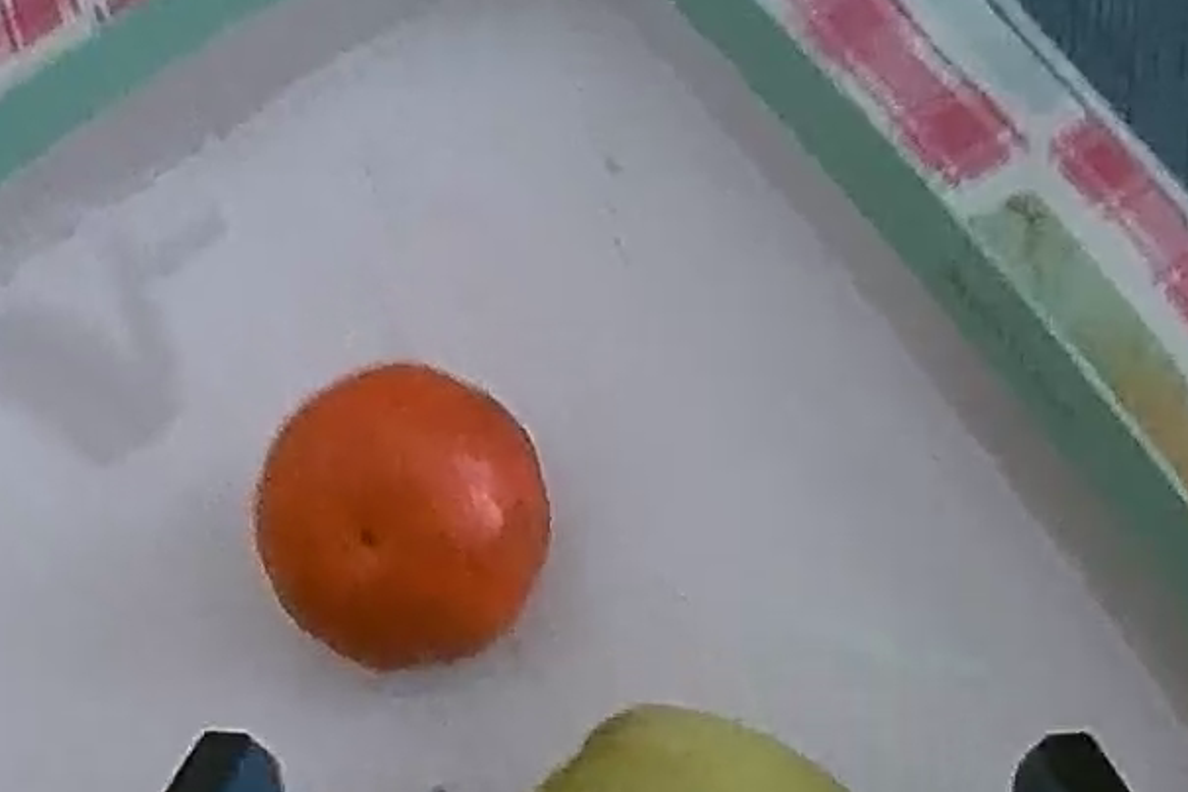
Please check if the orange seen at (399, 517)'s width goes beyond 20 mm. yes
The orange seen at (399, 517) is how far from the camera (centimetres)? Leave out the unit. 13.2
